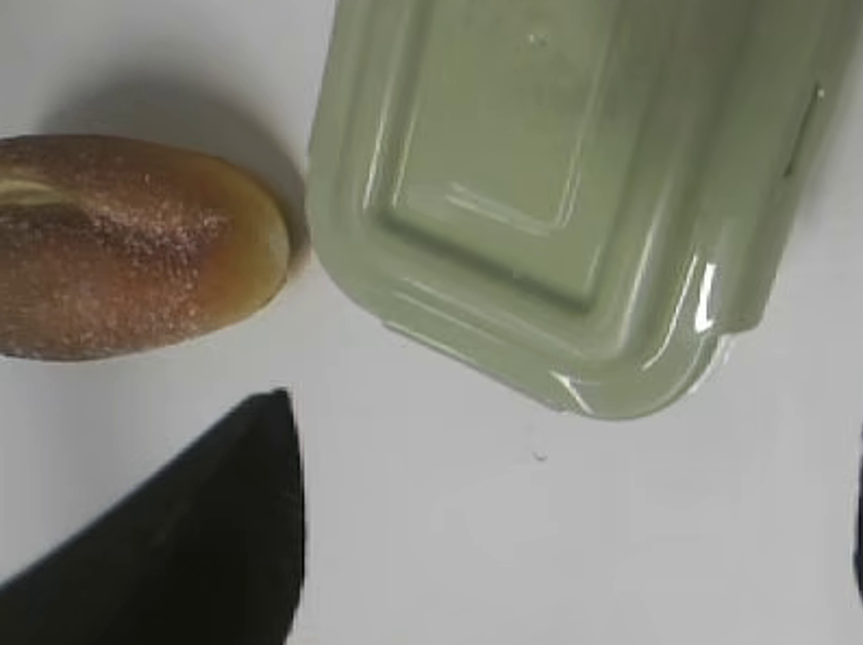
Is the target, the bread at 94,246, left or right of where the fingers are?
The answer is left.
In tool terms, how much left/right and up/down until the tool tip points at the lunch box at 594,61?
0.2 inches to the right and 0.8 inches up should do it.
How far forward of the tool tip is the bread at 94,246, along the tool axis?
Close to 5.9 inches.
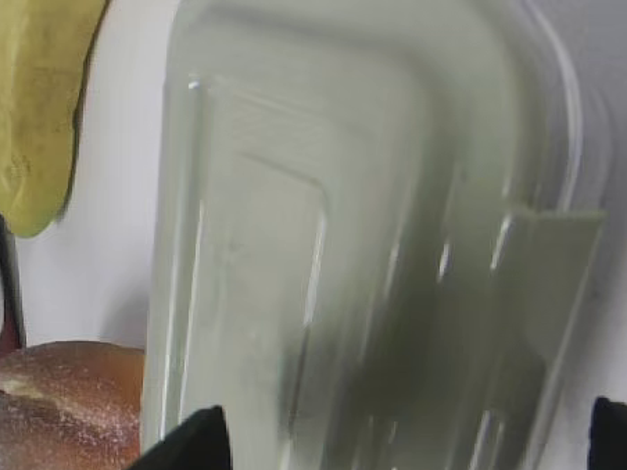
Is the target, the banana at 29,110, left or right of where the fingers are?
The answer is left.
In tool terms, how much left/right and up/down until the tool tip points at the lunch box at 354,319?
0.3 inches to the left and 1.0 inches up should do it.
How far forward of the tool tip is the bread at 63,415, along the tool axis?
Close to 4.2 inches.
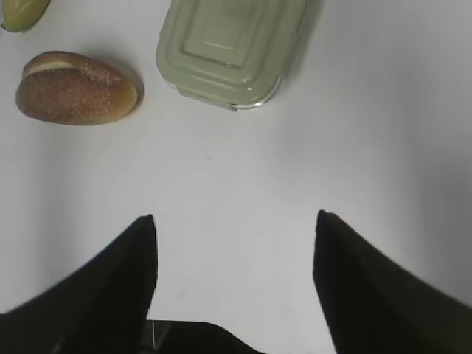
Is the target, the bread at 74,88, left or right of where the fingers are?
The answer is left.
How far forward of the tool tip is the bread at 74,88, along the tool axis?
Close to 7.9 inches.
